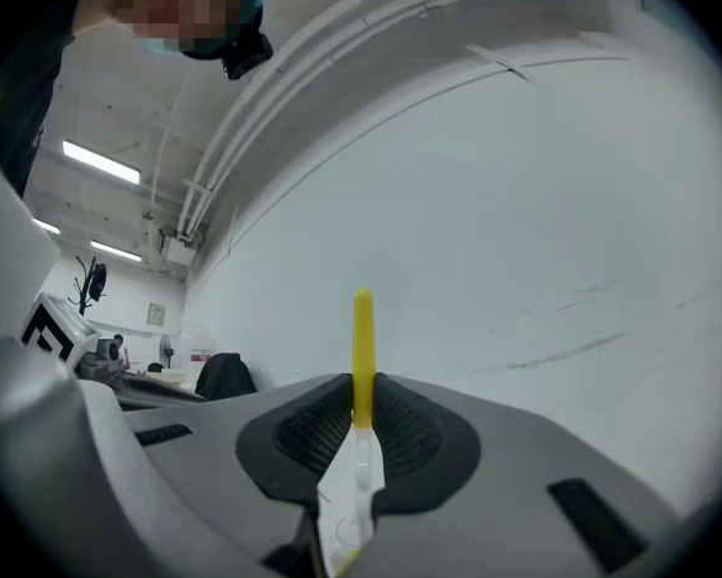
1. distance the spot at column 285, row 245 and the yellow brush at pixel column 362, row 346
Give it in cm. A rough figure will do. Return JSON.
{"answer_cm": 100}
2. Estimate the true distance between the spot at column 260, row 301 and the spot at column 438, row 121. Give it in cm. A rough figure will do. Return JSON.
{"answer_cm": 127}
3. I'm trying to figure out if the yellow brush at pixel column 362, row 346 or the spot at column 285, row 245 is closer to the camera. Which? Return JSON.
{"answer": "yellow brush at pixel column 362, row 346"}
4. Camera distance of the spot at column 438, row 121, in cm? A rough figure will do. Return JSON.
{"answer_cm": 57}
